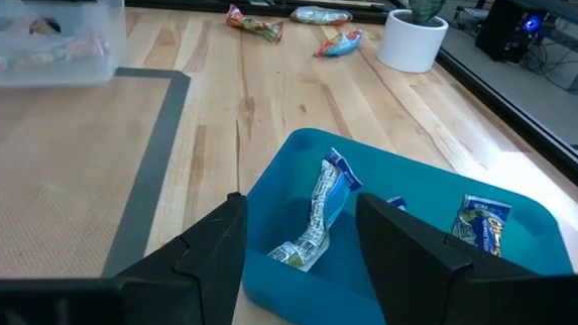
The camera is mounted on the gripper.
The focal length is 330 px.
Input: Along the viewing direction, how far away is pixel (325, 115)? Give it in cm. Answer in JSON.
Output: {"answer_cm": 41.0}
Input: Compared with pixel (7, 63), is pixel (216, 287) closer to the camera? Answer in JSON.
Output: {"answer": true}
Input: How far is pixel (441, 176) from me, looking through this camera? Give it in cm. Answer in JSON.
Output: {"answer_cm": 23.8}
